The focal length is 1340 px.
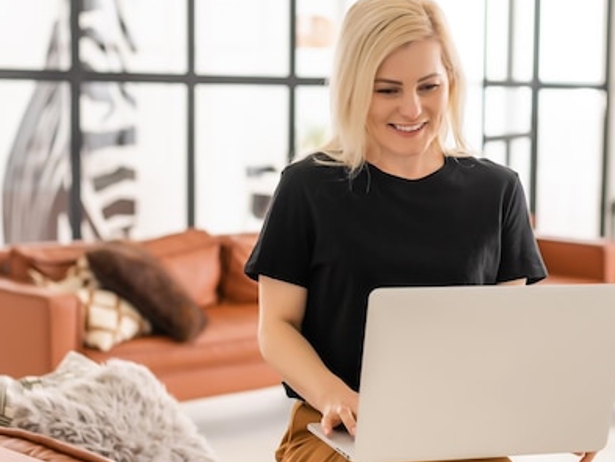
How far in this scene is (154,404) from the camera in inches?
113

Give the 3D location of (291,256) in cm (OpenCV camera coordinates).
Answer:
(-3, 4, 235)

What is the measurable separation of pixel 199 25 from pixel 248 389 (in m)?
2.72

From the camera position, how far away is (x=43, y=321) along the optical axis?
191 inches

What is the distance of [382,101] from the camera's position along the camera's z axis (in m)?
2.32

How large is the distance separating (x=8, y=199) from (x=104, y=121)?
2.22ft

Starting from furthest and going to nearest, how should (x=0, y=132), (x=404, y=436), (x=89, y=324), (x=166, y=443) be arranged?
(x=0, y=132) > (x=89, y=324) > (x=166, y=443) > (x=404, y=436)

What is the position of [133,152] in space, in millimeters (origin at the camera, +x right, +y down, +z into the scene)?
(-913, -411, 7109)

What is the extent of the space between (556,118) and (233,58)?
2.65 m

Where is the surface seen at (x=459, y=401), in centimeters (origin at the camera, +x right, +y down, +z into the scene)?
(23, 26, 201)

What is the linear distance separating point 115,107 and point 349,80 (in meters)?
4.85

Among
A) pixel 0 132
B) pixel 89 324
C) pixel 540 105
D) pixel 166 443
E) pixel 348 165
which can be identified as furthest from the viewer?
pixel 540 105

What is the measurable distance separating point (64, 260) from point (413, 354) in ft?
11.9

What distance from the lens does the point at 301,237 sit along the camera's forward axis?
7.73 feet

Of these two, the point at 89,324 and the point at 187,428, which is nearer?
the point at 187,428

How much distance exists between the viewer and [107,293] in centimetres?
512

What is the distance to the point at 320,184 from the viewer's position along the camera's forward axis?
2.36 meters

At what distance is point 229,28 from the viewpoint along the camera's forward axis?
746 cm

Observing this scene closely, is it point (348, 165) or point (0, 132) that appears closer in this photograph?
point (348, 165)

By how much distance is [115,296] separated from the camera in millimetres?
5121

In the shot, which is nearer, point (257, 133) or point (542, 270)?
point (542, 270)

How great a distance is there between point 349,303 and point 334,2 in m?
5.77

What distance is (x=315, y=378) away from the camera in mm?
2273
